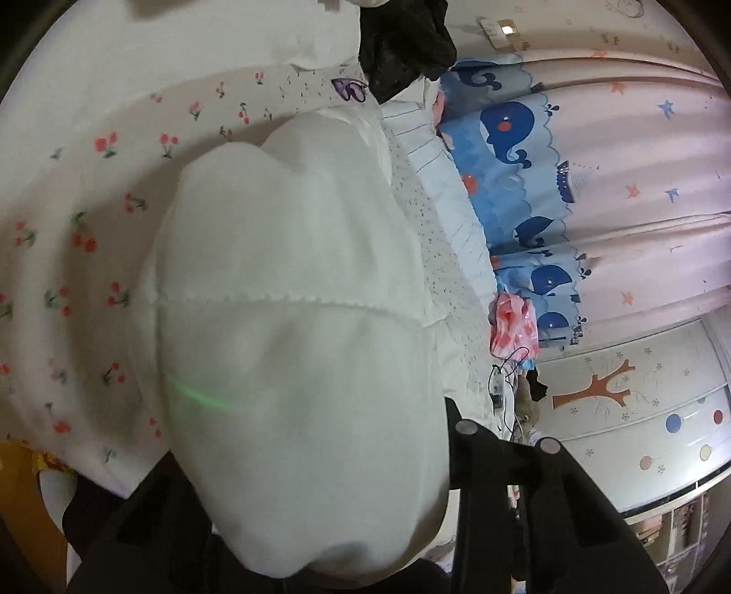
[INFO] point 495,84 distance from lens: 72.0 cm.
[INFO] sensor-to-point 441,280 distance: 62.5 cm.
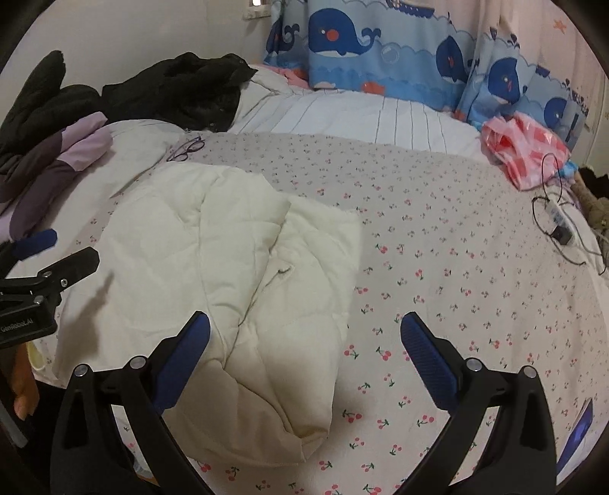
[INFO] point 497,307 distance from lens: 24.2 cm.
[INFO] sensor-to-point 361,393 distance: 20.0 cm.
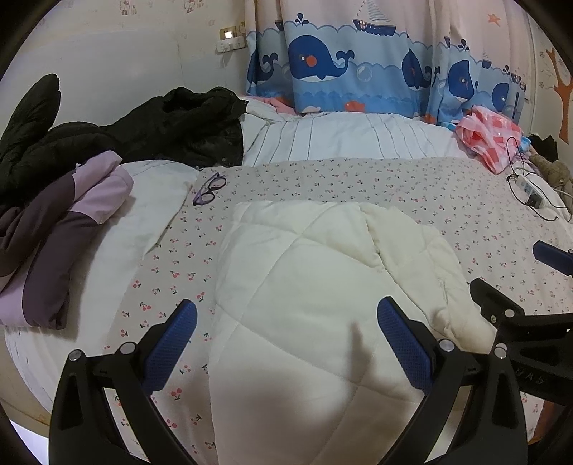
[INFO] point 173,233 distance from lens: 40.9 cm.
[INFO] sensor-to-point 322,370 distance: 12.2 cm.
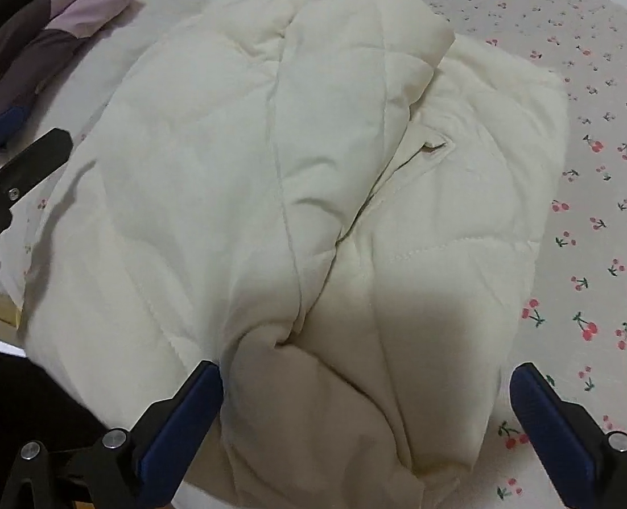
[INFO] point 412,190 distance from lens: 13.9 cm.
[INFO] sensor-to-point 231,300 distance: 11.7 cm.
